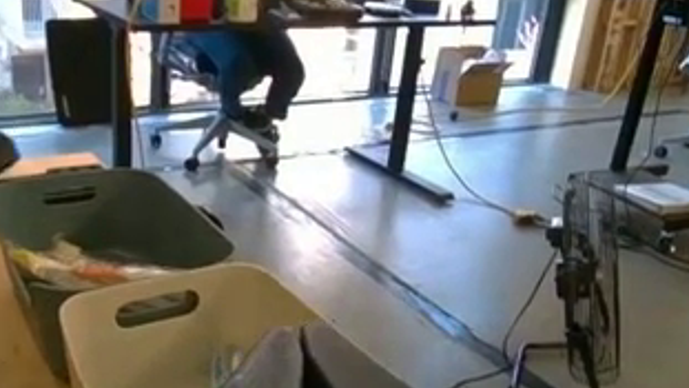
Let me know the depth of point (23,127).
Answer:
11.4 feet
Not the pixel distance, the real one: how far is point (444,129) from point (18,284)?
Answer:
13.0 feet
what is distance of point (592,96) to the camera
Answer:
18.2 feet
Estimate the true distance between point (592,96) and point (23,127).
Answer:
13.1 feet
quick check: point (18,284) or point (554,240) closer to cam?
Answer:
point (18,284)
